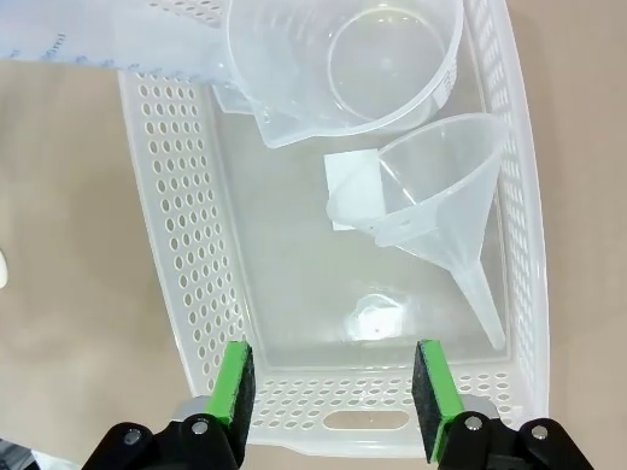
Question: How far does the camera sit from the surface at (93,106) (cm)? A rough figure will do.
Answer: 34 cm

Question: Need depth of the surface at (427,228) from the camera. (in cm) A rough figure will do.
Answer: 28 cm

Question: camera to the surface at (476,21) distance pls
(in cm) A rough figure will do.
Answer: 22 cm

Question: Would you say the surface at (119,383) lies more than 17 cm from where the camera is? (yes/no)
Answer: yes

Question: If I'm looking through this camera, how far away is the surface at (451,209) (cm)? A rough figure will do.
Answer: 27 cm

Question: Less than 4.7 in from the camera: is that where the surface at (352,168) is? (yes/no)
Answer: no

